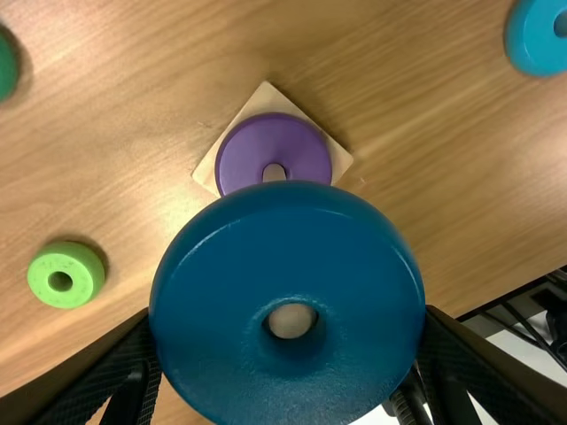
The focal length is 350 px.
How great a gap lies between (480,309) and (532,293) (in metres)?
0.062

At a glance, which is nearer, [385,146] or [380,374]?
[380,374]

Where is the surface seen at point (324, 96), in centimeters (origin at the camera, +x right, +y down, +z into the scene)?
(2.7, -8.2, 24.9)

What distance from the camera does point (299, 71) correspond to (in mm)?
242

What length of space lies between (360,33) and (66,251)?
0.263 metres

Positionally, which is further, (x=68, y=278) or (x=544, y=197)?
(x=544, y=197)

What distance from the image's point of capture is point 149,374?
0.264ft

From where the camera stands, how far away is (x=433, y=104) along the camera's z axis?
0.257m

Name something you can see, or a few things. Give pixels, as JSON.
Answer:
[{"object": "dark blue ring", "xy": [288, 234]}]

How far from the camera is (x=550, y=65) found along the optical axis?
23.5 cm

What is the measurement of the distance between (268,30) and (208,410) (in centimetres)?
22.6

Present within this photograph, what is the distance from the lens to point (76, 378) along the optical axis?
0.060 meters

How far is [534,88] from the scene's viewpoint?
260mm

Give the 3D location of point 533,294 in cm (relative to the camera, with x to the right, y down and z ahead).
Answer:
(25.3, 8.6, 35.0)

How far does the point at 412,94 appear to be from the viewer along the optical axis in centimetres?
25.4

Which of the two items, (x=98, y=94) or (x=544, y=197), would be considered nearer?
(x=98, y=94)

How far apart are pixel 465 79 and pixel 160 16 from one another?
21.8cm

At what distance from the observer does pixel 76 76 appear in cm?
23.2
